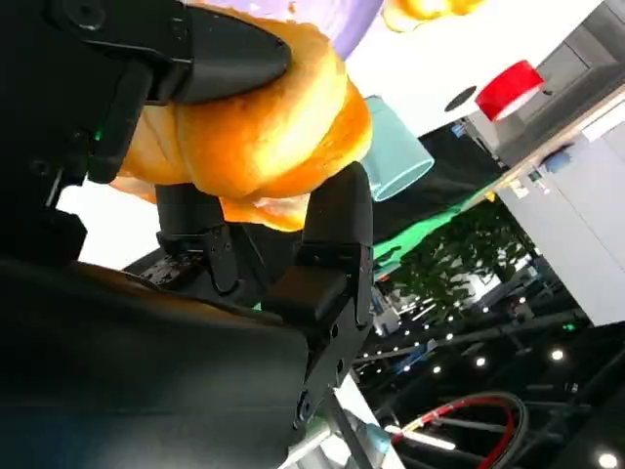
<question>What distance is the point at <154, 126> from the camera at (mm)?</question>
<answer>95</answer>
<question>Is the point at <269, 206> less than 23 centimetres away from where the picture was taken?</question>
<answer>Yes</answer>
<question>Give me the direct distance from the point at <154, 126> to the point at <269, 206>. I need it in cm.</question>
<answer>5.1</answer>
